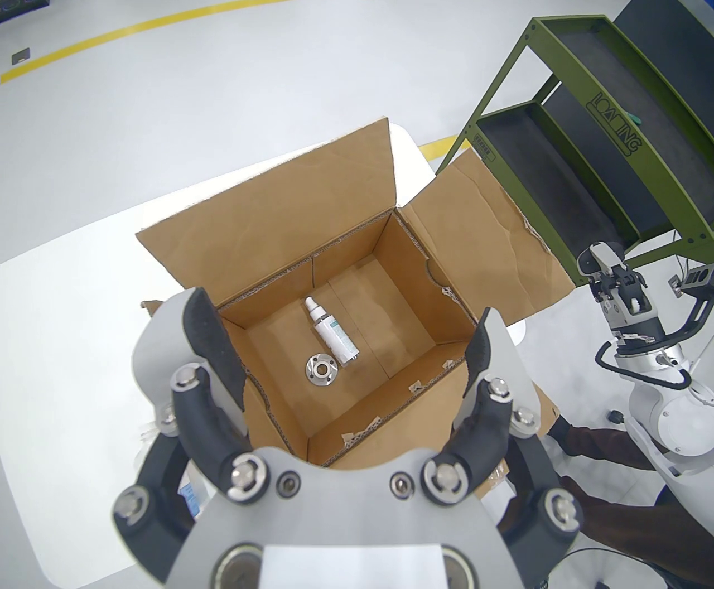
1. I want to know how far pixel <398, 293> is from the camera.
About 505mm
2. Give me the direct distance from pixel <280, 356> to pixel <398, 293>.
About 243mm
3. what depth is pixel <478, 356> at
About 103mm
